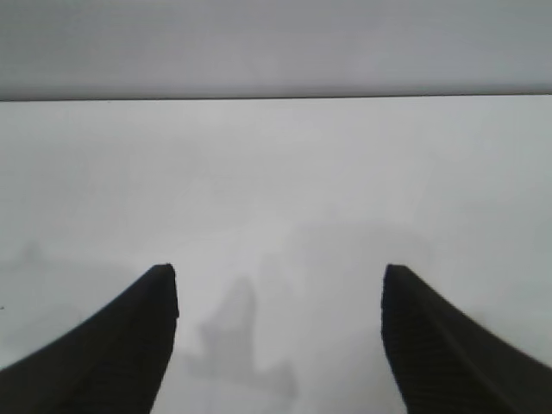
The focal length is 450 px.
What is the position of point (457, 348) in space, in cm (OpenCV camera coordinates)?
(3.2, 2.8, 8.1)

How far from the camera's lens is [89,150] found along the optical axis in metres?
0.26

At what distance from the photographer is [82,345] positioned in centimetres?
8.0

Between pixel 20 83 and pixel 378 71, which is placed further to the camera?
pixel 378 71

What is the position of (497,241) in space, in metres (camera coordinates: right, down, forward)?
(0.156, 0.034, 0.325)

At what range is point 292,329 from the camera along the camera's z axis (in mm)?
263

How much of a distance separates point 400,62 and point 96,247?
0.24 meters

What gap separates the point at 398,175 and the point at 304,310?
12.1cm

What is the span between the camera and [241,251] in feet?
0.88

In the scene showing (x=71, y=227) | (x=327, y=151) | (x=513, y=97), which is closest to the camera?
(x=71, y=227)

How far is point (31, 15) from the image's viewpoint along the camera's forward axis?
0.785ft

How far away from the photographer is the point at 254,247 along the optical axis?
272mm

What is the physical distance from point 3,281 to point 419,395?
0.21 meters

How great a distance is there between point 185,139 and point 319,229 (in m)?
0.10

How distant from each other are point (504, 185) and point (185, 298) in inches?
9.99

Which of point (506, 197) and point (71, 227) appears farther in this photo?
point (506, 197)

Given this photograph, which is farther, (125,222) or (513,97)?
(513,97)

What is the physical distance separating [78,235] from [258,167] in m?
0.11

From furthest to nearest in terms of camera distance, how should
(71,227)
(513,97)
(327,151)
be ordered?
1. (513,97)
2. (327,151)
3. (71,227)

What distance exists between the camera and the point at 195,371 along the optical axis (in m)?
0.24

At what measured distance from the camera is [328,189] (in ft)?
0.98

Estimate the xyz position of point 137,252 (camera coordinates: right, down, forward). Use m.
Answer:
(-0.081, 0.032, 0.251)

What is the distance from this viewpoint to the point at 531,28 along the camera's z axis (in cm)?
32.3
